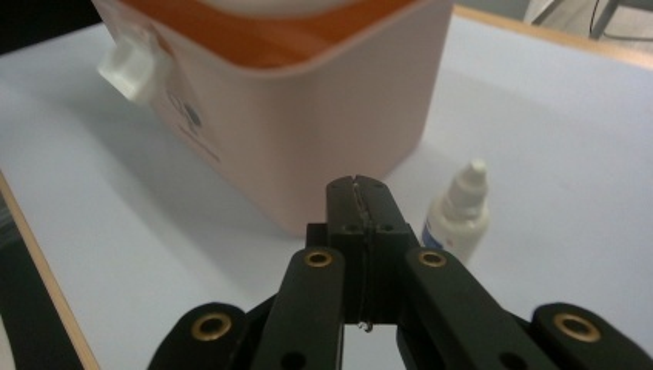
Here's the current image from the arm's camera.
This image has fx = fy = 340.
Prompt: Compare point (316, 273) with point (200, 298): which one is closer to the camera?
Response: Of point (316, 273) and point (200, 298), the camera is closer to point (316, 273).

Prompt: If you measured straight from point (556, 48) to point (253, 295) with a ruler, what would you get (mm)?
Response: In the real scene, point (556, 48) and point (253, 295) are separated by 413 mm, point to point.

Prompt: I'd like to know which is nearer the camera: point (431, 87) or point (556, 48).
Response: Looking at point (431, 87) and point (556, 48), what sits nearer the lens is point (431, 87).

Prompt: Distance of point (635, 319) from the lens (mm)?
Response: The estimated depth of point (635, 319) from the camera is 183 mm.

